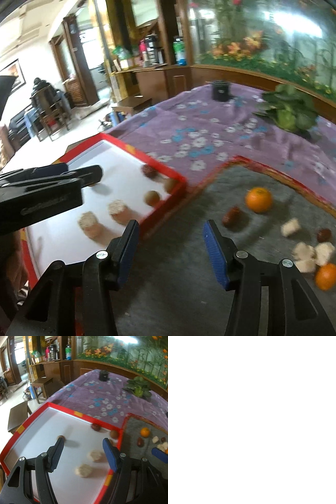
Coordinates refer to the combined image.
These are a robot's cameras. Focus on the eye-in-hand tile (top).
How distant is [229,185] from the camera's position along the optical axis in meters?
0.214

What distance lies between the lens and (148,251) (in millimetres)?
162

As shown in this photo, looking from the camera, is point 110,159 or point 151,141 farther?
point 151,141

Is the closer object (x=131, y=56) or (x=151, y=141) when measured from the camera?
(x=151, y=141)

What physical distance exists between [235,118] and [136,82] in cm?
203.5

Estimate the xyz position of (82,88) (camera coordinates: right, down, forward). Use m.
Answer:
(-1.914, -1.868, 2.922)

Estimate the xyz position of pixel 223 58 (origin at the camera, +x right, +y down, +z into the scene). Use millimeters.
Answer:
(454, -930, 1036)

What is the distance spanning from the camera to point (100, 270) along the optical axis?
59 millimetres

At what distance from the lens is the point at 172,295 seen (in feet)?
0.398

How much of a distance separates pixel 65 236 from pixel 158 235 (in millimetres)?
141

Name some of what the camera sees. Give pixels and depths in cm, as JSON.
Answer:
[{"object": "dark red fruit", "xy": [149, 170], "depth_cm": 24.8}, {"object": "grey mat", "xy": [193, 284], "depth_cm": 12.9}, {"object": "red-rimmed white tray", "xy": [167, 170], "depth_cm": 23.1}]

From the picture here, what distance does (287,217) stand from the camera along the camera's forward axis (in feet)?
0.532

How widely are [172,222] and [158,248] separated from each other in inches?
1.52

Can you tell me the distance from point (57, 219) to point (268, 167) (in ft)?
1.168

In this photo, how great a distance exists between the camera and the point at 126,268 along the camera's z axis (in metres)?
0.071

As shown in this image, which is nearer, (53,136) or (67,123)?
(53,136)

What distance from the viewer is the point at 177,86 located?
4.579 ft

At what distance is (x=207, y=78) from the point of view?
1.226 meters
